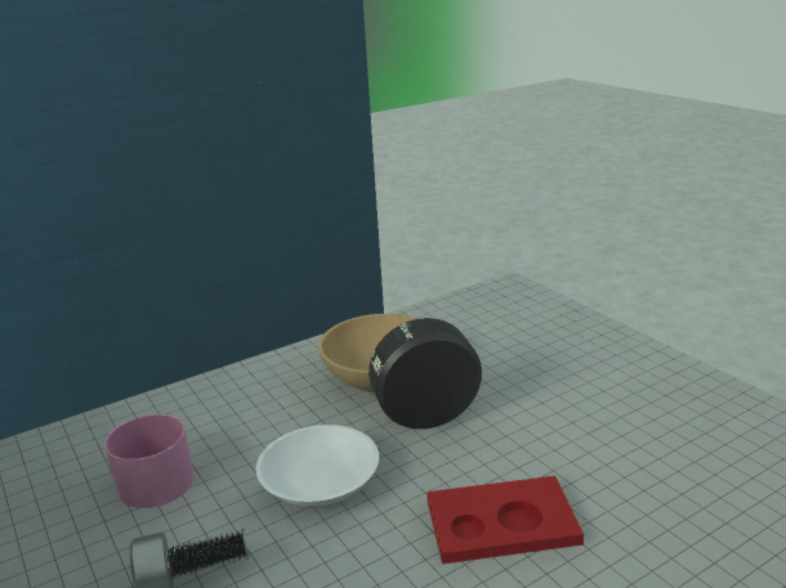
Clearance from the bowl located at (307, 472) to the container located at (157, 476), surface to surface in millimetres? 51
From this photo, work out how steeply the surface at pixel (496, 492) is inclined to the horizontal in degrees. 0
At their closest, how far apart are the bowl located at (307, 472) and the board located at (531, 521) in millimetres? 39
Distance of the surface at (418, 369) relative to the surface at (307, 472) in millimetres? 111
